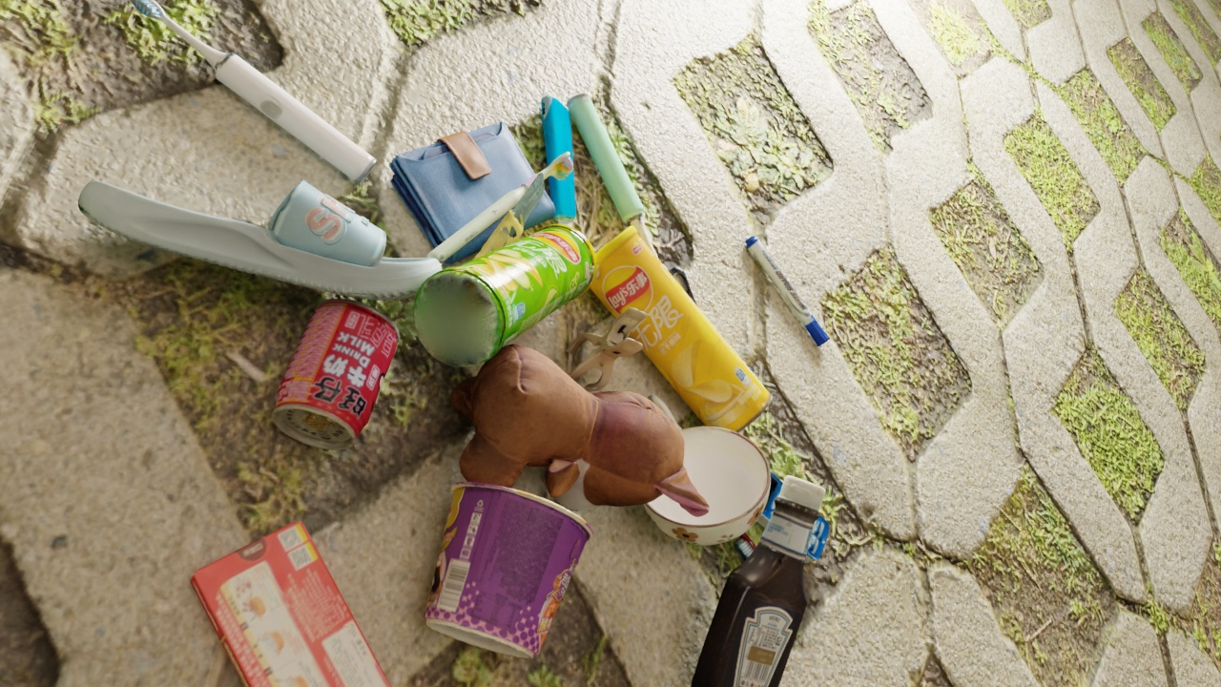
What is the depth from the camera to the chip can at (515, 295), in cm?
69.7
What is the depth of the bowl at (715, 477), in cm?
76.5
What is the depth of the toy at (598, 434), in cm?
69.6
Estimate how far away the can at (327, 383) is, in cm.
63.7
